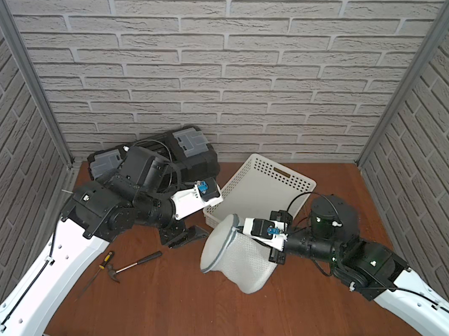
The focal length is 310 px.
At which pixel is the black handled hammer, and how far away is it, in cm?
(111, 271), 92.5 cm
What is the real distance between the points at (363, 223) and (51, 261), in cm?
100.2
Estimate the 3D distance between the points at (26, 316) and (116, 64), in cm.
79.6
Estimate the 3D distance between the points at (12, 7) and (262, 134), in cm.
86.9
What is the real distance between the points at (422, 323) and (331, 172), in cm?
83.9
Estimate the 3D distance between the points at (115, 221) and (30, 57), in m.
0.79
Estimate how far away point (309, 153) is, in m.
1.25
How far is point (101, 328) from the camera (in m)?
0.84
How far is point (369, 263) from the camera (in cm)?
48.5
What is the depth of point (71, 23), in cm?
86.5
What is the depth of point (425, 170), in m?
0.92
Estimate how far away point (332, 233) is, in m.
0.50
